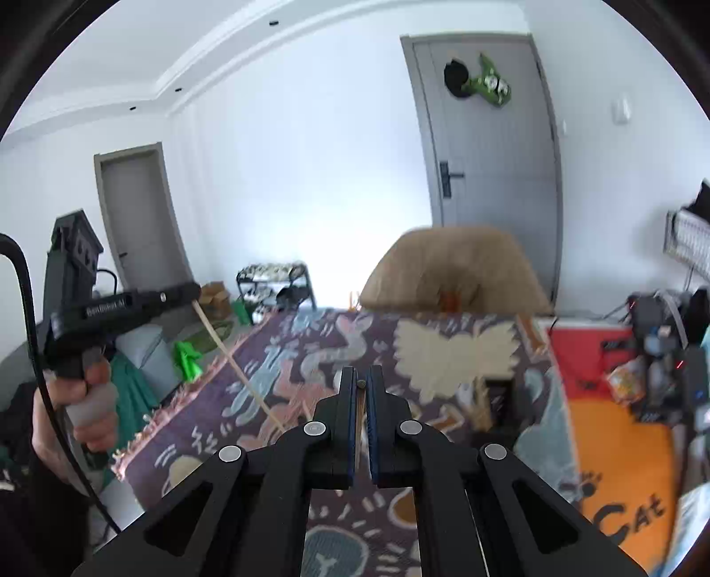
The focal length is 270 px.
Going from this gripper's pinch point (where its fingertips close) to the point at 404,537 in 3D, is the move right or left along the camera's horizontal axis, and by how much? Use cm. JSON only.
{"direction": "right", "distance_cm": 4.8}

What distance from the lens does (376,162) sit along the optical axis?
5.328 feet

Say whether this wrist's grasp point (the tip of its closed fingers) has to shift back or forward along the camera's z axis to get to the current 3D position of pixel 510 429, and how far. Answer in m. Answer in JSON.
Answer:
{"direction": "forward", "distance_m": 0.070}

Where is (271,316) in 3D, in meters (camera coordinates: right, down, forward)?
(-0.256, 0.031, 0.770)

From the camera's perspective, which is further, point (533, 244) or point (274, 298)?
point (274, 298)

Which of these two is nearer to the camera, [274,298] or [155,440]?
[155,440]

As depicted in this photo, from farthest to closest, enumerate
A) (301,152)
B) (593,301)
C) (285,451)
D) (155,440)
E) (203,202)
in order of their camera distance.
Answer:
(203,202), (301,152), (593,301), (155,440), (285,451)

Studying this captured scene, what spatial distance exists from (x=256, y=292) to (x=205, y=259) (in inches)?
35.81

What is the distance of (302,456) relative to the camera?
2.61 inches

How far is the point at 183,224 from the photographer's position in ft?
7.723

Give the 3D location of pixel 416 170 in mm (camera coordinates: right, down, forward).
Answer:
(365, -861, 1563)

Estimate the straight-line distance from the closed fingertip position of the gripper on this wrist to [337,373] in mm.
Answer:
384

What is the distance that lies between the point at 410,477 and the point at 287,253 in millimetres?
2276

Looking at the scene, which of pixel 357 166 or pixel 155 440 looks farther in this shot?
pixel 357 166

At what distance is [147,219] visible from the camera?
6.624ft

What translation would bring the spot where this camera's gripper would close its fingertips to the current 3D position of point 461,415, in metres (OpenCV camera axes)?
(0.150, 0.125, 0.231)

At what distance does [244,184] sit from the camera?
6.664ft

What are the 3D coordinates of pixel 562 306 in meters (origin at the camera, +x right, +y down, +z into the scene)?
(1.328, 0.006, 1.427)

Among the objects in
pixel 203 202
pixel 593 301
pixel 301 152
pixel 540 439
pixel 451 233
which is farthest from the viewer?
pixel 203 202

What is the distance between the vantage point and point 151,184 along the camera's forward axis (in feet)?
6.435

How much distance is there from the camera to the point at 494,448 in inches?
2.61

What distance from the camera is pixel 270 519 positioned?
0.147 ft

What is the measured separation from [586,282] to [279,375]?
1448 mm

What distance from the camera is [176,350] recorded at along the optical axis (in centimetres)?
164.7

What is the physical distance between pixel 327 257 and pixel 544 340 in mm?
1799

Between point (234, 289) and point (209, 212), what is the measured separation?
33.50 inches

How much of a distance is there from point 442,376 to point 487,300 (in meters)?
0.339
